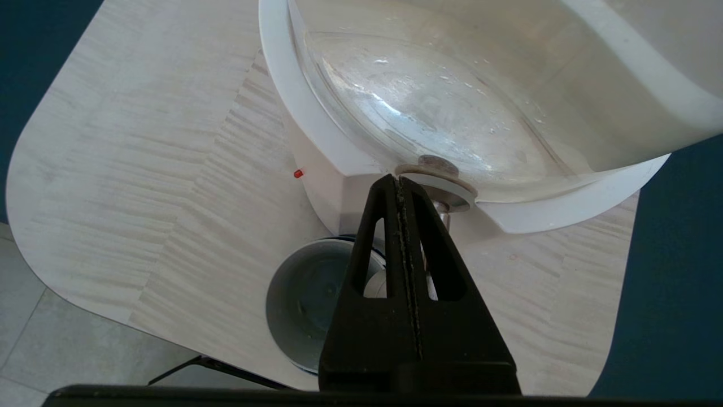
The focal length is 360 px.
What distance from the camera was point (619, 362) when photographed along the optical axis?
363 mm

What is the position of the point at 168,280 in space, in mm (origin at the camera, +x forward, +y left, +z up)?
(354, 187, -71)

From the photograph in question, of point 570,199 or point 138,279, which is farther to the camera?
point 138,279

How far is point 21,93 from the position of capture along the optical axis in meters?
0.39

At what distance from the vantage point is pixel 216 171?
378 mm

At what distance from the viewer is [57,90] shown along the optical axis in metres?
0.39

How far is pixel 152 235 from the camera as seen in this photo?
14.26 inches

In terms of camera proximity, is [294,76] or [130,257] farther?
[130,257]

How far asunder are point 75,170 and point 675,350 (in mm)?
702

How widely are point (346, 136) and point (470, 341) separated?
89 mm

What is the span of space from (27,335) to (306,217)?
3.893 feet

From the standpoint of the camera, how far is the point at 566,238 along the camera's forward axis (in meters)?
0.38

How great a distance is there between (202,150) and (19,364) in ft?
3.77

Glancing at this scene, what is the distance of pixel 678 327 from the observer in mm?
421

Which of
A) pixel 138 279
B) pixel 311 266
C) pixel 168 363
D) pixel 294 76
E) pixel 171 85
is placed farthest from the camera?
pixel 168 363

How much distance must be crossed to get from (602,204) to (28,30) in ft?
1.88

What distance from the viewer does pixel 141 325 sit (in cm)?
34.5

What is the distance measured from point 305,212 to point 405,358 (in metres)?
0.31

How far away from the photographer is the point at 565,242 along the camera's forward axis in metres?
0.38

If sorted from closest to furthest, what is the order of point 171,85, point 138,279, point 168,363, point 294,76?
point 294,76, point 138,279, point 171,85, point 168,363

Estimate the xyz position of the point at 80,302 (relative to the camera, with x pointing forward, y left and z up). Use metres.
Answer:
(0.347, 0.268, -0.092)

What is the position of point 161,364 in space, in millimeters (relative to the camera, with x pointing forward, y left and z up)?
(1044, 573, -451)

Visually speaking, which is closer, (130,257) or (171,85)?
(130,257)
